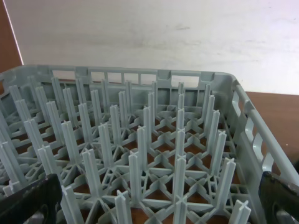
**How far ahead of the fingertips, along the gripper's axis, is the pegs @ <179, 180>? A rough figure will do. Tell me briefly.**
0.11 m.

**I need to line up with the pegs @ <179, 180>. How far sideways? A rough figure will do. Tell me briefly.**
For the pegs @ <179, 180>: 0.02 m right.

